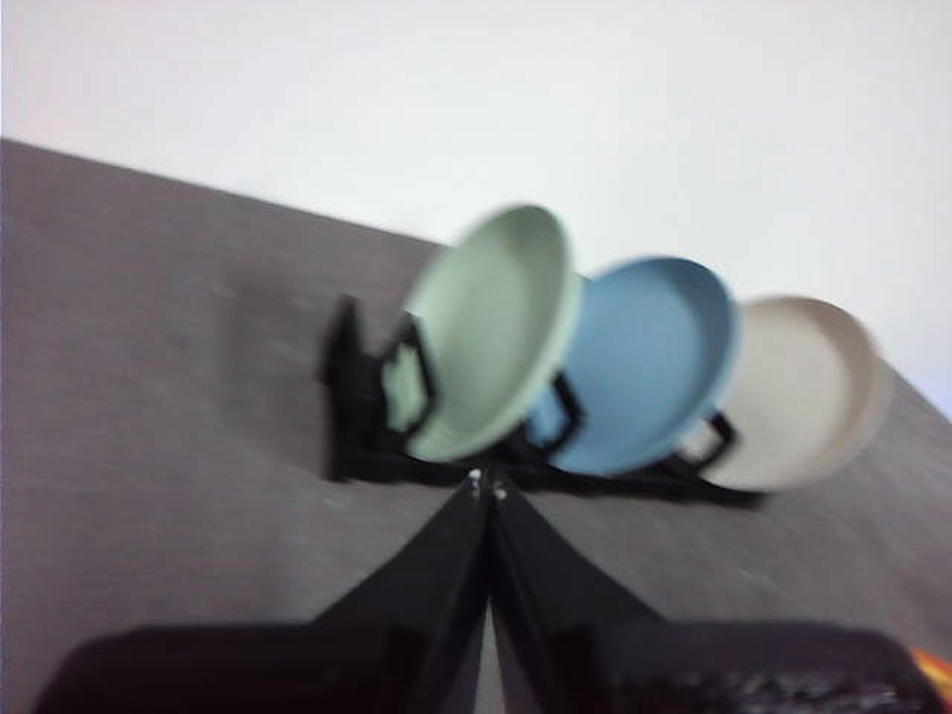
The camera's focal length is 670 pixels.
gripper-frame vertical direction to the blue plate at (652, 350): Down
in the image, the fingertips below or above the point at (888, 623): Above
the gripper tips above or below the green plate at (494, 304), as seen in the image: Below
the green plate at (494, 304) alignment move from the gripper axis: Right 6 mm, down 70 mm
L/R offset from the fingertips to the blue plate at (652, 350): Right 134 mm
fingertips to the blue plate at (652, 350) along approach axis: 403 mm
